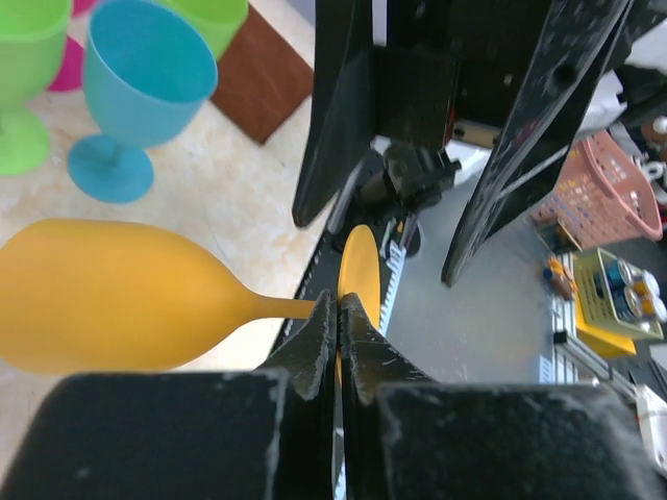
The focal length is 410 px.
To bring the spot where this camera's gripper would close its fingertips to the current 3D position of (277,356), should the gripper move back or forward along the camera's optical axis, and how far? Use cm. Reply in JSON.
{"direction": "back", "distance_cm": 6.0}

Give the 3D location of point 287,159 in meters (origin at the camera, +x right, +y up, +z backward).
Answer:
(-0.067, 0.117, -0.526)

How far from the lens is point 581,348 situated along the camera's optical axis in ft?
2.513

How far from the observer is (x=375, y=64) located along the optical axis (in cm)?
18.7

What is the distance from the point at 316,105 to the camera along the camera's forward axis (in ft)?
0.549

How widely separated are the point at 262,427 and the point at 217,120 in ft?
1.641

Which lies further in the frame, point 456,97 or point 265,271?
point 265,271

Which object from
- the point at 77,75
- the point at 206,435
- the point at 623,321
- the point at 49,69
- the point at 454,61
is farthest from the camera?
the point at 623,321

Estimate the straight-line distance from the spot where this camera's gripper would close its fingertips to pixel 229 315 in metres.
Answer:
0.060

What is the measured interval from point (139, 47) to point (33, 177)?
0.151m

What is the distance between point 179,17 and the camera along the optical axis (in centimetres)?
29.0

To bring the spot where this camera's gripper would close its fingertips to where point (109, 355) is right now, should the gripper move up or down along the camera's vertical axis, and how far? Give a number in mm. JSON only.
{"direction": "down", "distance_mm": 25}

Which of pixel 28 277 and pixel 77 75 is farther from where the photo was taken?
pixel 77 75

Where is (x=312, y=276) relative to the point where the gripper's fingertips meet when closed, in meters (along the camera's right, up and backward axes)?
(-0.033, -0.012, -0.335)

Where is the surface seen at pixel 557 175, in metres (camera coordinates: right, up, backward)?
(0.094, 0.033, -0.175)

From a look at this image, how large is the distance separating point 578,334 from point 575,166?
0.587 meters

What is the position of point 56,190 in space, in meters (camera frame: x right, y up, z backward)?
(-0.248, 0.053, -0.354)

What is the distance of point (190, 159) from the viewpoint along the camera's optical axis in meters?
0.443

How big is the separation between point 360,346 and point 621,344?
4.613 ft

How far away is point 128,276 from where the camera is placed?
170 millimetres

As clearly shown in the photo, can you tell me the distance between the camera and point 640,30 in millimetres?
248

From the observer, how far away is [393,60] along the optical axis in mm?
182

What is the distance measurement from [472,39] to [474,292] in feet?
1.812

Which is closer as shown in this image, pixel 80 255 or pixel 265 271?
pixel 80 255

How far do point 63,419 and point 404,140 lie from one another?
19.8 cm

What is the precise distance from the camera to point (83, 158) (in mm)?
375

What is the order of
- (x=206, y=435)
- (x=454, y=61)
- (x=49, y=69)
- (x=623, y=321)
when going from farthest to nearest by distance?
(x=623, y=321) → (x=49, y=69) → (x=454, y=61) → (x=206, y=435)
